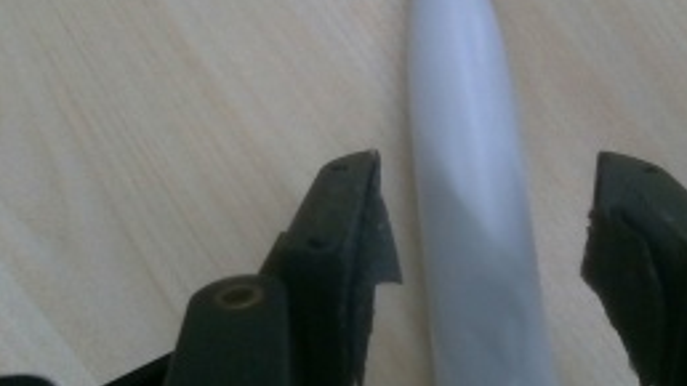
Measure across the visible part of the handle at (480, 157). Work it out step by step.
Physical span ≈ 2.6 cm
Endpoints: (415, 164), (523, 153)
Apparent span = sqrt((523 - 415)^2 + (164 - 153)^2) = 109 px
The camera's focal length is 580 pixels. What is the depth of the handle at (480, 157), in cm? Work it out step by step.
Depth = focal length * physical span / apparent span = 580 * 2.6 / 109 = 13.8 cm
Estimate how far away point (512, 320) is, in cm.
12.4
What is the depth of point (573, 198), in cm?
14.9
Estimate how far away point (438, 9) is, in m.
0.141
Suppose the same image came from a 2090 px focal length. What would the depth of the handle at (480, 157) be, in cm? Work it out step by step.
Depth = focal length * physical span / apparent span = 2090 * 2.6 / 109 = 49.9 cm
